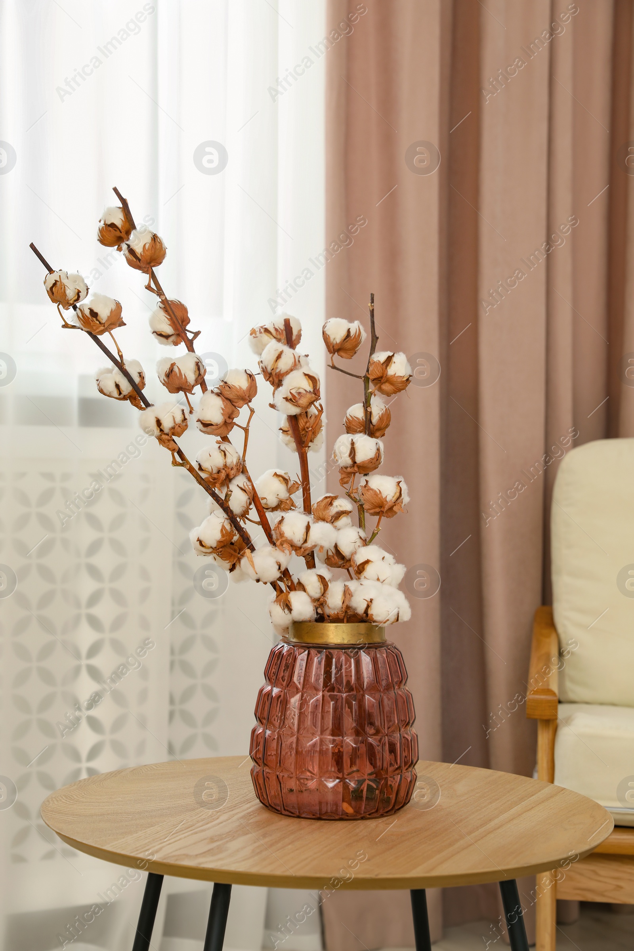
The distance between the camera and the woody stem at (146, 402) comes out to 1.47 m.
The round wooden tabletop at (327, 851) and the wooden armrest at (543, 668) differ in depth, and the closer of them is the round wooden tabletop.
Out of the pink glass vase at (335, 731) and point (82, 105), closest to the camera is the pink glass vase at (335, 731).
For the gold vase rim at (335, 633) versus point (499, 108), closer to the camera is the gold vase rim at (335, 633).
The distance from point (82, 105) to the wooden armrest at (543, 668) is 1.23 m.
